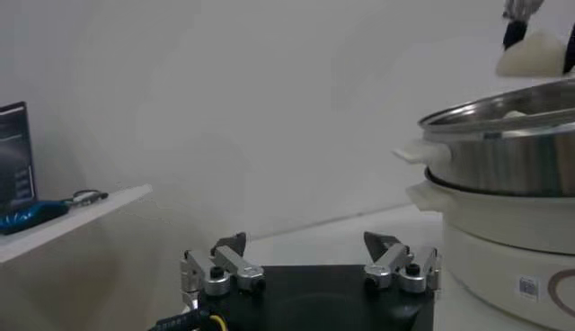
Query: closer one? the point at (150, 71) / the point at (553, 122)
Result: The closer one is the point at (553, 122).
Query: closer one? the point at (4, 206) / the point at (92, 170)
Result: The closer one is the point at (4, 206).
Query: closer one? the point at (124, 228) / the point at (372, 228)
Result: The closer one is the point at (372, 228).
